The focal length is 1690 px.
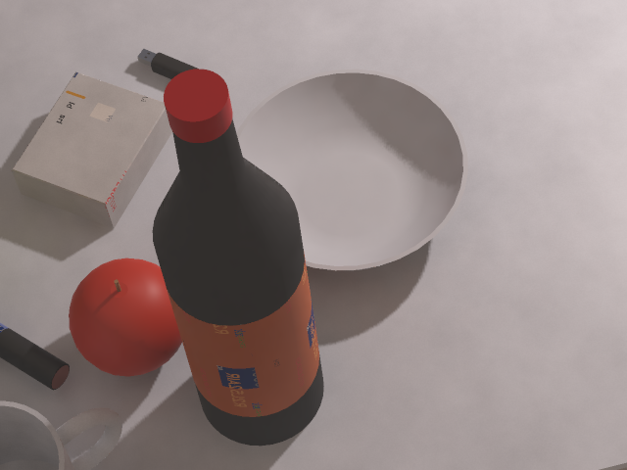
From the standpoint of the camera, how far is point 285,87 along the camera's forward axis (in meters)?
1.102

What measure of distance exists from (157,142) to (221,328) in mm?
261

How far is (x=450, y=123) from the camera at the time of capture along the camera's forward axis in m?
1.078

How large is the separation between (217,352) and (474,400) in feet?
0.603

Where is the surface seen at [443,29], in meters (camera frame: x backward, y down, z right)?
(-1.162, -0.141, 0.089)

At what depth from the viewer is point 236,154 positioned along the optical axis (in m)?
0.804

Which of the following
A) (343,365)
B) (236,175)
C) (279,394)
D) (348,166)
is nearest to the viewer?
(236,175)

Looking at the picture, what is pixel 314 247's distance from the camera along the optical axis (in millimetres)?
1069

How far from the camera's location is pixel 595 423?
1.000 metres

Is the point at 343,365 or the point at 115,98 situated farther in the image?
the point at 115,98

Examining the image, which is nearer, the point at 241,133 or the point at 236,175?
the point at 236,175

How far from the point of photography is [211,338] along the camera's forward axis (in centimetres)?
89.7

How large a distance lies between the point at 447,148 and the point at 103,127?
0.736ft

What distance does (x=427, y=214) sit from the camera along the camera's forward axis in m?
1.069

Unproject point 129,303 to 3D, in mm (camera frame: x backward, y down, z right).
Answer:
(-991, 40, -108)

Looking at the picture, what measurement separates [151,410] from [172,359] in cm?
3.6

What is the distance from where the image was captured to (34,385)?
1041 mm
